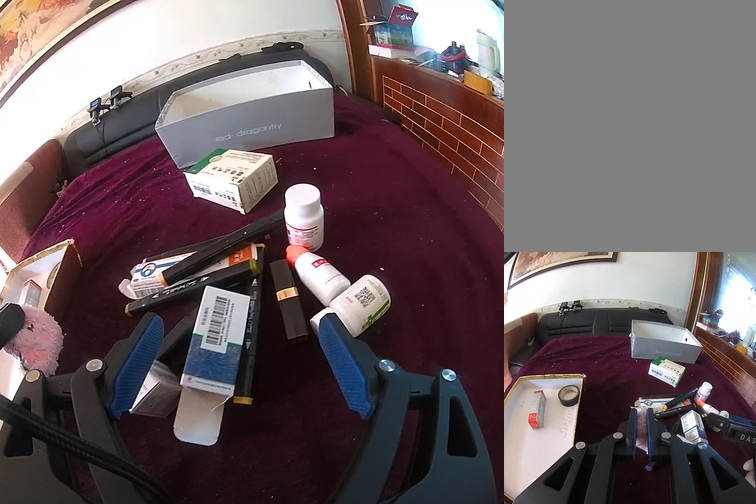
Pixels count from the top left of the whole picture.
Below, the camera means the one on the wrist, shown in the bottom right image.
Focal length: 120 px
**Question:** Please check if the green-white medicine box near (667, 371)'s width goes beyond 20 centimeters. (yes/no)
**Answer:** no

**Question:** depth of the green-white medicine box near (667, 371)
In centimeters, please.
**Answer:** It's 34.7 centimeters away.

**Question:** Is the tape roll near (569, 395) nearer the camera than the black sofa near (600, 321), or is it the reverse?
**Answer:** Looks like the tape roll.

